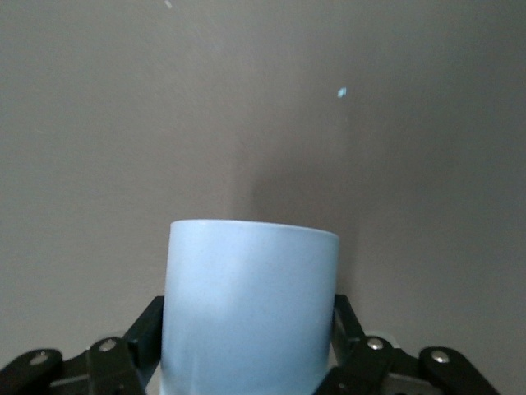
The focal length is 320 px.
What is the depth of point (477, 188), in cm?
24.1
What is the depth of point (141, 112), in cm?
25.0
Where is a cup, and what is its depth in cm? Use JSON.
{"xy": [251, 285], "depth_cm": 11.1}
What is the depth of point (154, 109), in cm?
25.0
